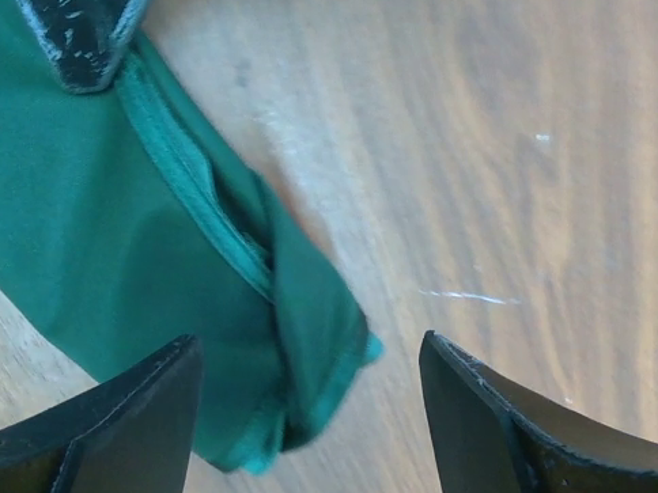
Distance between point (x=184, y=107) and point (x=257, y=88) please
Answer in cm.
I'd say 2.6 centimetres.
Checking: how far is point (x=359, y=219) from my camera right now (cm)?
19.8 centimetres or so.
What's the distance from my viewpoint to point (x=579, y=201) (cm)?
The camera is 22.2 centimetres from point (x=579, y=201).
